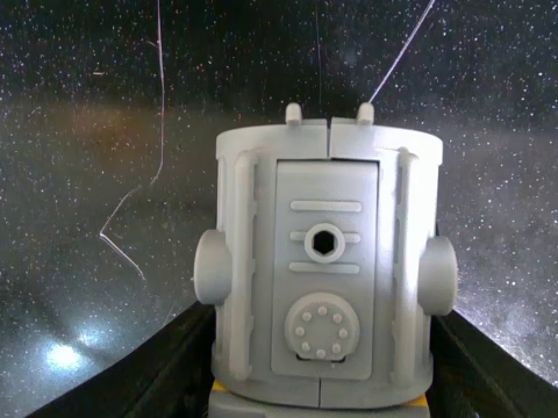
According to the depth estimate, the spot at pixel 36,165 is 14.6 cm from the camera.
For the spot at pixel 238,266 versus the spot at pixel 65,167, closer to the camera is the spot at pixel 238,266.
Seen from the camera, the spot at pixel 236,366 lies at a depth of 7.2 cm.
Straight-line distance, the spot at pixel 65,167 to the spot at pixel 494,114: 15.5 cm.
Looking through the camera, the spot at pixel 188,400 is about 6.9 cm away.
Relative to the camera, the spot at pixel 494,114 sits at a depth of 12.4 cm.
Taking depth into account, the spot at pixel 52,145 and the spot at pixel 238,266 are 11.1 cm apart.
